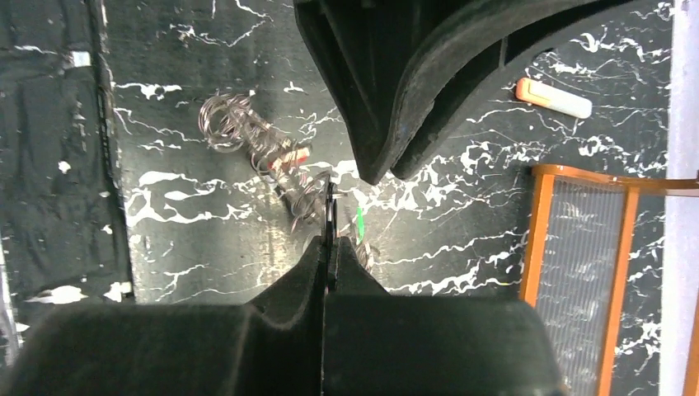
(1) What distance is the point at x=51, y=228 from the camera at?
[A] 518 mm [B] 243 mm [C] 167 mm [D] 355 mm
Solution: B
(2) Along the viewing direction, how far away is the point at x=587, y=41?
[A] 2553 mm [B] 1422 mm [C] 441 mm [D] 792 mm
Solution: C
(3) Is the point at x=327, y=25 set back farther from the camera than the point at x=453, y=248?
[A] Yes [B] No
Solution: B
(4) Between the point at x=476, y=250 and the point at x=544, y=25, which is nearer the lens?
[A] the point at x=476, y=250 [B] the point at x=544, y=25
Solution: B
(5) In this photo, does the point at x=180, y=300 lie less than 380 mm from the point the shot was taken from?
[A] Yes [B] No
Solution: A
